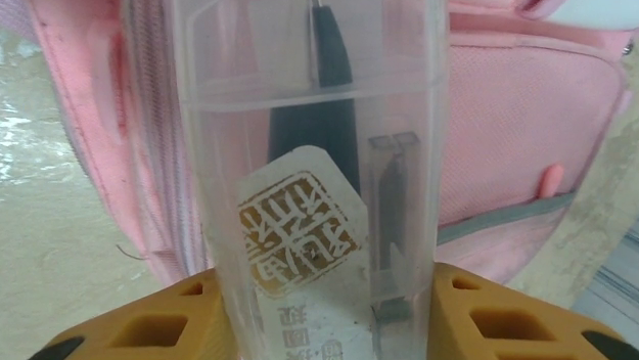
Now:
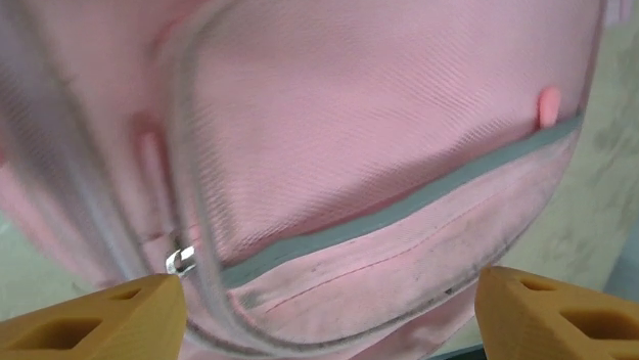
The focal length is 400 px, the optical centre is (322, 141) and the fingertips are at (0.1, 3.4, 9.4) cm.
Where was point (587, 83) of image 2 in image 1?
[585, 168]
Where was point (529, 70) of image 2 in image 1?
[544, 148]
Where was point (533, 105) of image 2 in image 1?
[539, 177]
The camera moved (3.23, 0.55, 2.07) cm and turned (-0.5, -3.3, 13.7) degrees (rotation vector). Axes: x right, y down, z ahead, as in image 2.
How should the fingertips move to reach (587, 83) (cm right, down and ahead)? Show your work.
Same point in image 1: (585, 168)
Lens distortion: small
Corrected for the turn = (585, 168) rotated by (0.5, 3.3, -13.7) degrees = (618, 97)
Disparity in x = 618 - 587 = 31 px
Pixels from centre = 618 - 322 = 296 px
Depth = (focal length * move right - pixels from centre * move ahead) / disparity = (400 * 3.23 - 296 * 2.07) / 31 = (1292 - 612.72) / 31 = 679.28 / 31 = 21.9 cm
Right of the camera ≈ 14.7 cm
Down from the camera ≈ -3.2 cm
From the fingertips = (right, down, depth) - fingertips = (14.7, -3.2, 21.9) - (0.1, 3.4, 9.4) = (14.6, -6.6, 12.5) cm
Would the fingertips close on that exact spot? no
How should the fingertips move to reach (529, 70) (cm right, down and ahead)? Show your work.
Same point in image 1: (544, 148)
Lens distortion: small
Corrected for the turn = (544, 148) rotated by (0.5, 3.3, -13.7) degrees = (570, 87)
Disparity in x = 570 - 529 = 41 px
Pixels from centre = 570 - 322 = 248 px
Depth = (focal length * move right - pixels from centre * move ahead) / disparity = (400 * 3.23 - 248 * 2.07) / 41 = (1292 - 513.36) / 41 = 778.64 / 41 = 19.0 cm
Right of the camera = (x - centre x) * depth / focal length = (529 - 322) * 19.0 / 400 = 9.8 cm
Down from the camera = (y - centre y) * depth / focal length = (70 - 141) * 19.0 / 400 = -3.4 cm
From the fingertips = (right, down, depth) - fingertips = (9.8, -3.4, 19.0) - (0.1, 3.4, 9.4) = (9.7, -6.8, 9.6) cm
Would the fingertips close on that exact spot? no
